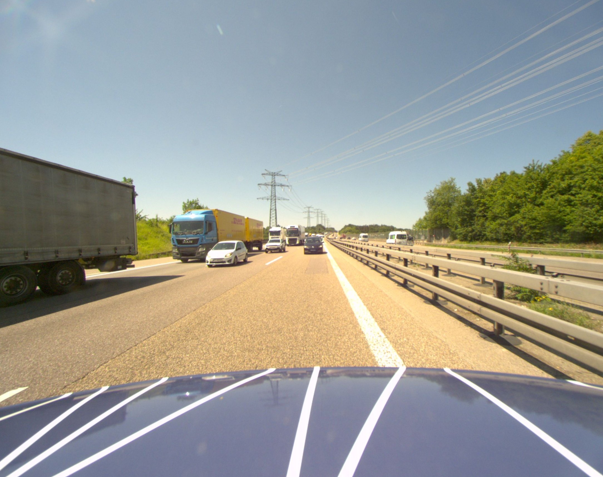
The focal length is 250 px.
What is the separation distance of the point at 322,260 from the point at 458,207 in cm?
3834

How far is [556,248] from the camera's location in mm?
24536

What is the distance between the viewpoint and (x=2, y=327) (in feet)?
18.5

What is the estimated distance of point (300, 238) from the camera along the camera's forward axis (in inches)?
1859

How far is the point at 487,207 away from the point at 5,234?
51890 mm

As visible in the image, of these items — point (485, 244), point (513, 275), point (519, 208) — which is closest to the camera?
point (513, 275)

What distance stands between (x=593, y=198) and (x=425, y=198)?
32386mm

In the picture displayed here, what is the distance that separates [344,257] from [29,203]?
52.4 feet

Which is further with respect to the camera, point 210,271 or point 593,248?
point 593,248

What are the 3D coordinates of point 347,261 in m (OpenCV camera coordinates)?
(3.07, 1.50, 16.31)

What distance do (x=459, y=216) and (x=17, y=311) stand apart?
54.1 m

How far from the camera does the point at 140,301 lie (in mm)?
7396

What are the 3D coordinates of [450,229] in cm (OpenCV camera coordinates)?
(3152, -184, 5111)

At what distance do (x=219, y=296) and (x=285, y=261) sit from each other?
998cm

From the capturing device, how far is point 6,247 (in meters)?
6.79

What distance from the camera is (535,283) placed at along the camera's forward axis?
5.32m

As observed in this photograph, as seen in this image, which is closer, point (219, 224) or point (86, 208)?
point (86, 208)

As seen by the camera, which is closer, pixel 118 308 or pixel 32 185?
pixel 118 308

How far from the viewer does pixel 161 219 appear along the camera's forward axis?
46.1 meters

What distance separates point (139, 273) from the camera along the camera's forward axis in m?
14.2

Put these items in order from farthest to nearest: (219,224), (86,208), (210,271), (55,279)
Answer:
(219,224) → (210,271) → (86,208) → (55,279)

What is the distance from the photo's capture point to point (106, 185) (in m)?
9.86

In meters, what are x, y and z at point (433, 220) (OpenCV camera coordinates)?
(29.56, -3.91, 54.56)
